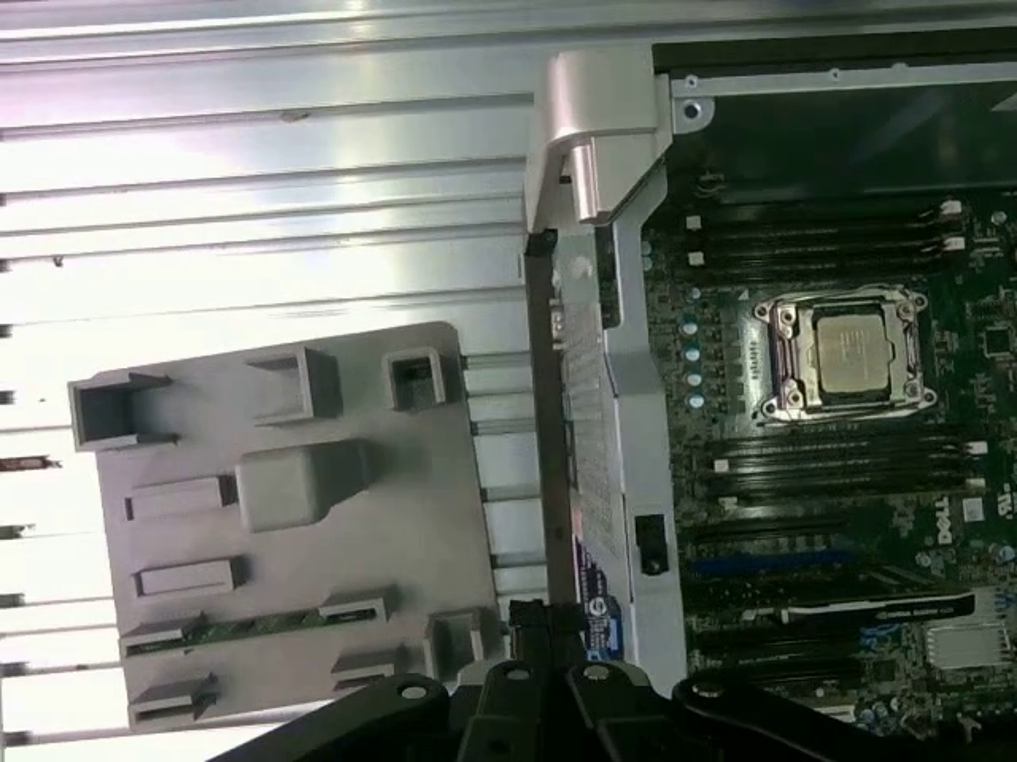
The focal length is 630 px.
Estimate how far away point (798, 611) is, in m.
0.289
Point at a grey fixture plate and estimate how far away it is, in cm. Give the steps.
Location: (407, 540)
Edge pixels: (110, 554), (479, 495)
Size in the image = √((479 - 110)² + (554 - 495)²) = 374 px
Actual size ≈ 21.4 cm
Depth = focal length × actual size / size in the image = 630 × 21.4 / 374 = 36.0 cm
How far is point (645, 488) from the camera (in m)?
0.206
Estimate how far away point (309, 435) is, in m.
0.362
